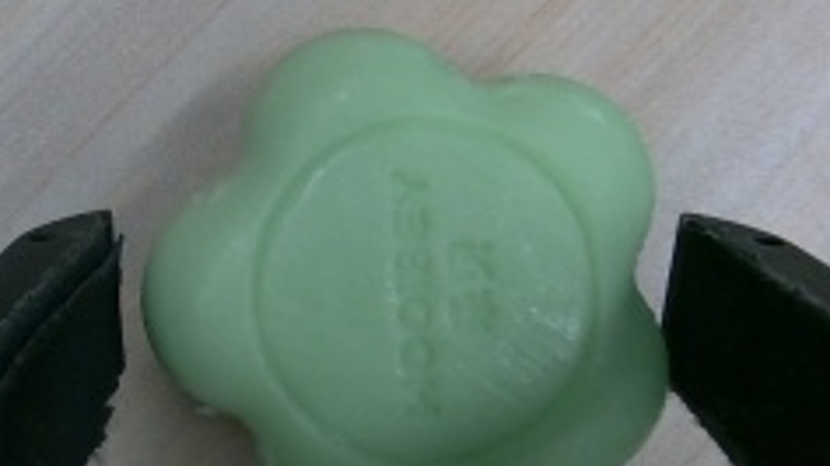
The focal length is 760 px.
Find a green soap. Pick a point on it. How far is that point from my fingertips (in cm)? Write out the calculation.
Where the fingertips would meet: at (394, 254), depth ≈ 11.2 cm
Green soap: at (400, 313), depth ≈ 8.4 cm
Forward = object depth − fingertip depth = 8.4 − 11.2 = -2.8 cm
Right of the fingertips ≈ -0.2 cm
Down from the fingertips ≈ 0.5 cm
Total distance = √(forward² + right² + down²) = √((-2.8)² + (-0.2)² + 0.5²) = 2.9 cm
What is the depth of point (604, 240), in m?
0.09
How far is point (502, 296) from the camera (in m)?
0.08
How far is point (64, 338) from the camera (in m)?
0.08
